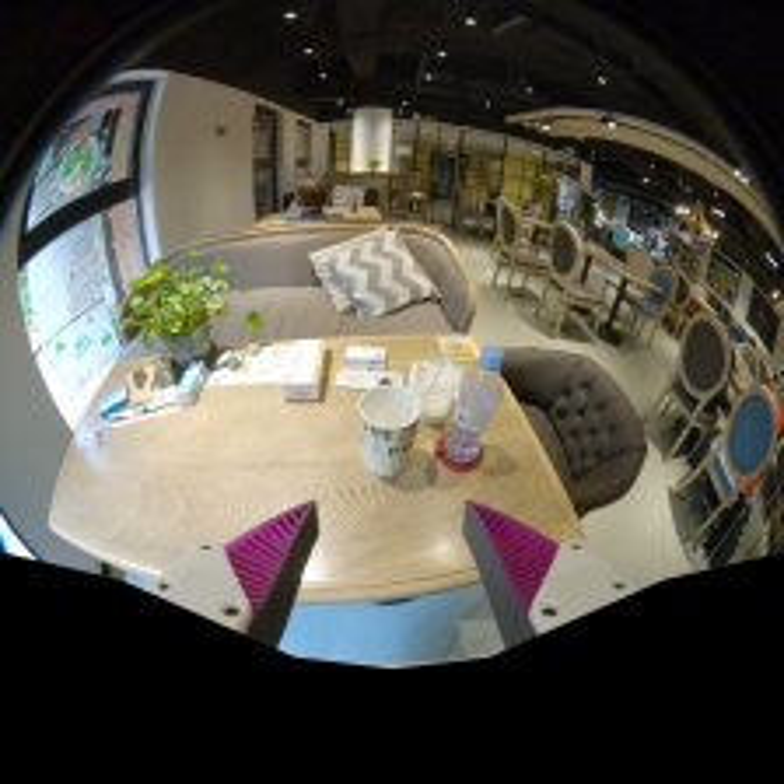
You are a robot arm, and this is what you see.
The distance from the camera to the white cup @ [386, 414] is 18.9 in.
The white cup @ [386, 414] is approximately 2.9 in in width.
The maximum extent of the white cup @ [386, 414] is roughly 5.7 in.
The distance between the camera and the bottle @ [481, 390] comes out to 16.0 in.
